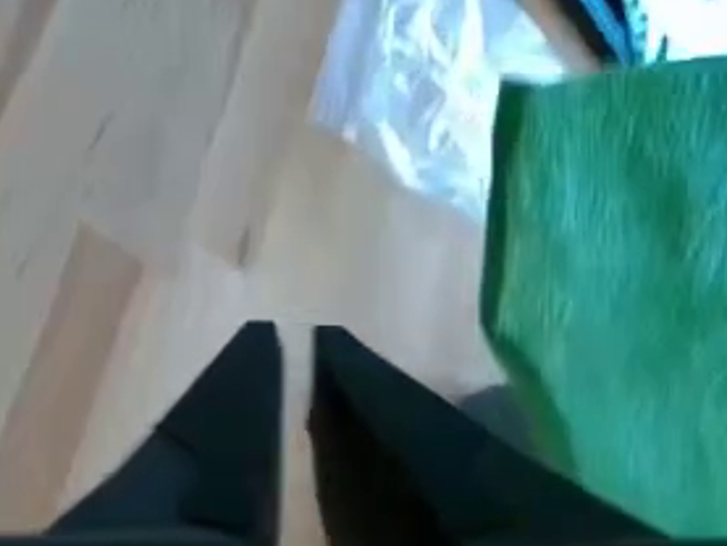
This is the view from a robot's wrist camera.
<question>Between the spot at column 6, row 258 and the spot at column 429, row 290, which is further from where the shot was taken?</question>
<answer>spot at column 429, row 290</answer>
<question>In this picture, how far from the camera is the spot at column 345, row 258? Measure in centimetres. Number only.</question>
<answer>41.4</answer>
<question>Checking: how far is the spot at column 6, row 174 from my camera right now? Measure in centimetres. Number only.</question>
<answer>26.8</answer>
<question>What's the spatial distance between the spot at column 6, row 258 and the spot at column 1, row 481? Measure in centimetres. Number only.</question>
<answer>7.1</answer>
<question>What distance separates the spot at column 1, row 481 from the camera? Measure in centimetres. Number only.</question>
<answer>26.0</answer>
<question>Depth reading at the spot at column 200, row 345? Measure in centimetres. Number only.</question>
<answer>33.4</answer>
<question>Depth of the spot at column 40, row 410 from the viewer? Measure in centimetres. Number only.</question>
<answer>27.3</answer>
